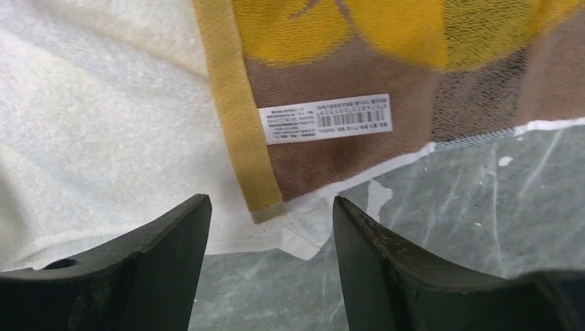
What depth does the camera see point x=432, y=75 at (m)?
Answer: About 0.176m.
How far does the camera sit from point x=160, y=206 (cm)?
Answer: About 17.7cm.
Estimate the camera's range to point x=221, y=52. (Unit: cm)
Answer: About 14.1cm.
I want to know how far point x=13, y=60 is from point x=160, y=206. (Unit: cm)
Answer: About 8.8cm.
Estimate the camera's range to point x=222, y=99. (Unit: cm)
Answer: About 14.8cm.
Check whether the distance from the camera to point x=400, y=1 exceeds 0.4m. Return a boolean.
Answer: False
